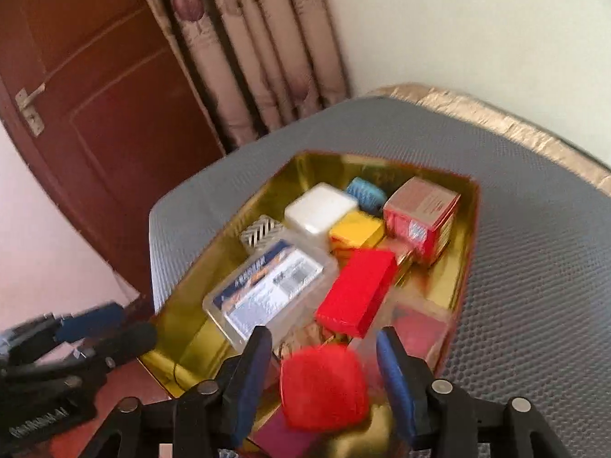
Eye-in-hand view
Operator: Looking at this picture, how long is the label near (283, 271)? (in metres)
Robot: 0.072 meters
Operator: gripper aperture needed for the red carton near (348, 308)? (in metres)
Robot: 0.033 meters
